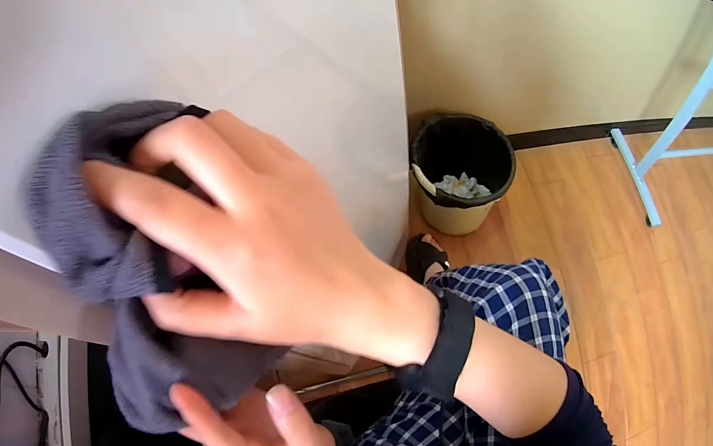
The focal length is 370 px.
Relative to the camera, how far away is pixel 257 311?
134 mm

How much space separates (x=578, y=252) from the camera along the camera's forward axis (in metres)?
1.053

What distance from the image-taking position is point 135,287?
0.105 m

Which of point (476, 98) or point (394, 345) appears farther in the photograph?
point (476, 98)

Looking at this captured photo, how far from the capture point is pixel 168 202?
0.365ft

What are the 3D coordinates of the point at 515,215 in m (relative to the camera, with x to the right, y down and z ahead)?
(0.529, -0.034, 1.132)

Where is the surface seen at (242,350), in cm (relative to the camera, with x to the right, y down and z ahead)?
(-5.2, 5.9, 15.5)

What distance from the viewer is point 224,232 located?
0.388 ft

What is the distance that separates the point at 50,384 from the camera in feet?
1.017

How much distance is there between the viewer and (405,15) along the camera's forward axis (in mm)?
666

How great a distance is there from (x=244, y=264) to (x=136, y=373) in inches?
2.63

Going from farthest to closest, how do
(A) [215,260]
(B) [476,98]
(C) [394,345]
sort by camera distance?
(B) [476,98] > (C) [394,345] > (A) [215,260]

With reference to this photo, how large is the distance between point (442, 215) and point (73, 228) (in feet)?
3.543

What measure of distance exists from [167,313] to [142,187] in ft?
0.172

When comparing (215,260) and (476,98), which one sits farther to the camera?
(476,98)

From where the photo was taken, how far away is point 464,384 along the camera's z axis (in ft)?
0.663

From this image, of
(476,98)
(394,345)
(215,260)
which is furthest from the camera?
(476,98)

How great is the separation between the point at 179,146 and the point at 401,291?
0.120m

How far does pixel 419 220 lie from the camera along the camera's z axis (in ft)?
3.783

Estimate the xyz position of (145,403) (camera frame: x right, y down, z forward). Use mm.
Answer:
(-85, 73, 117)

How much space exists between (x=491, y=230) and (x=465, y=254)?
0.122 meters

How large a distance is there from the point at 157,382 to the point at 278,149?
0.109m
